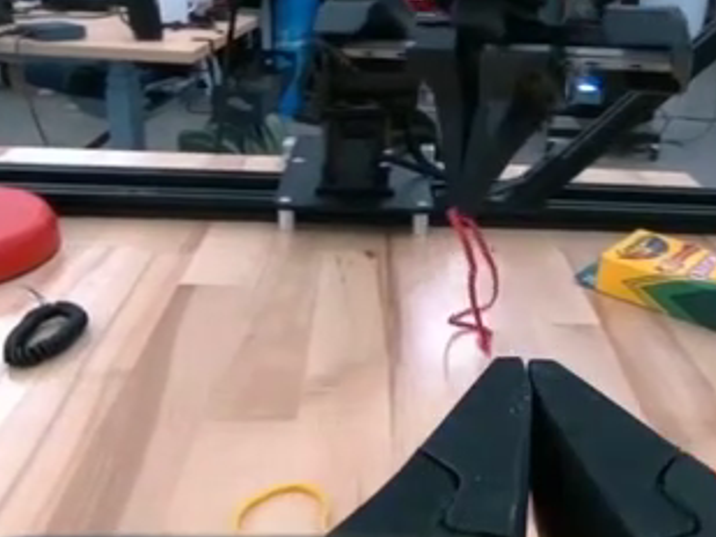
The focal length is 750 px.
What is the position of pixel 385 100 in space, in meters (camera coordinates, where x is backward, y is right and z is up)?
(-0.591, 0.024, 0.132)

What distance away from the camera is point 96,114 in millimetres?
2629

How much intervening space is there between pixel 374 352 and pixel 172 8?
5.896 feet

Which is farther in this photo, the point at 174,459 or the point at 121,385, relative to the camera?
the point at 121,385

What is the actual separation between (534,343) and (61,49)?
1585mm

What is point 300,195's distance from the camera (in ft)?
2.04

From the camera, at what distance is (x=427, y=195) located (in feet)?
2.05

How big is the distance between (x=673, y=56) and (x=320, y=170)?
15.95 inches

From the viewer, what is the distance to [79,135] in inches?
106.15

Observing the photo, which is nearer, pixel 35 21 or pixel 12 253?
pixel 12 253

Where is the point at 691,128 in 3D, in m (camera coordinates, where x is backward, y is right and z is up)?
(-3.711, 1.739, 0.732)

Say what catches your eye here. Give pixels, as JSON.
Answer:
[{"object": "band", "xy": [471, 285]}]

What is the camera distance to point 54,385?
41.3 centimetres

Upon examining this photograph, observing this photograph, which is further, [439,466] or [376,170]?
[376,170]

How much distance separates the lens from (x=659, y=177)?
2.410 ft

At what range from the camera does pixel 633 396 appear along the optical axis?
1.307ft

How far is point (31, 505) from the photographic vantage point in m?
0.33

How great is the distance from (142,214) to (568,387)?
1.908 feet
